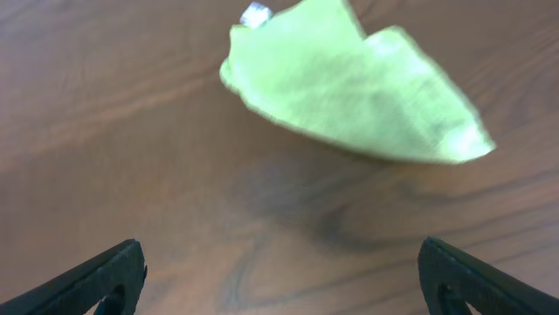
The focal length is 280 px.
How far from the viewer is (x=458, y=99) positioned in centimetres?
26.0

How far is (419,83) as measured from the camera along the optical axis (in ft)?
0.892

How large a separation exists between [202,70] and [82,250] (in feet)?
0.714

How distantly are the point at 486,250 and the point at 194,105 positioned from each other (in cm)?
29.6

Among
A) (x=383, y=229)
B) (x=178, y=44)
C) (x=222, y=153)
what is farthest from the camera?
(x=178, y=44)

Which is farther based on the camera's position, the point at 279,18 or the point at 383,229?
the point at 279,18

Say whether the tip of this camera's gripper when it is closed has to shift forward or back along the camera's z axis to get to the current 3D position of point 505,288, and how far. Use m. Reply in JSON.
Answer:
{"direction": "back", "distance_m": 0.034}

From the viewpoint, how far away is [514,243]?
0.217m

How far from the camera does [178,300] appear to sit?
23.2 centimetres

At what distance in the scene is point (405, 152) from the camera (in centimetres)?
24.9

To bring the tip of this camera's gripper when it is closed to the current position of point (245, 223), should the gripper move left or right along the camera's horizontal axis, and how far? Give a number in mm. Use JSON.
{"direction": "left", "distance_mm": 27}

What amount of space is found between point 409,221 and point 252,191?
136 millimetres

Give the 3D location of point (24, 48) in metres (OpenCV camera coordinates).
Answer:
(-0.339, -0.145, 0.378)

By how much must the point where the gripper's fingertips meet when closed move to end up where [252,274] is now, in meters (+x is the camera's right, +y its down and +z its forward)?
(-0.020, 0.062, 0.138)

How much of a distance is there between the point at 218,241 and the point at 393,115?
7.53 inches

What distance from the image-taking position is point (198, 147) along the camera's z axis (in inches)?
11.25

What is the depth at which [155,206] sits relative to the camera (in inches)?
10.48

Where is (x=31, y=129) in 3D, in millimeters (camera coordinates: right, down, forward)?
(-281, -30, 322)

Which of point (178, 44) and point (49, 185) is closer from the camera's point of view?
point (49, 185)

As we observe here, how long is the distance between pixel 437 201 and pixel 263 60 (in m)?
0.211

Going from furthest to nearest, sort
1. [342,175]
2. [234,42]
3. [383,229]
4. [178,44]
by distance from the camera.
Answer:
[178,44] > [234,42] > [342,175] > [383,229]

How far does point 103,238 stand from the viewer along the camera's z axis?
0.261 metres

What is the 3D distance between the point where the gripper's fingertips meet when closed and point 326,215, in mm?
156

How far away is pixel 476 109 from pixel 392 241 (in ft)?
0.494

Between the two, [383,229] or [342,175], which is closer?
[383,229]

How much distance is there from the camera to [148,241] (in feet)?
0.835

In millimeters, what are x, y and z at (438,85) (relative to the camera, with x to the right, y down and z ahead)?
(154, -68, 269)
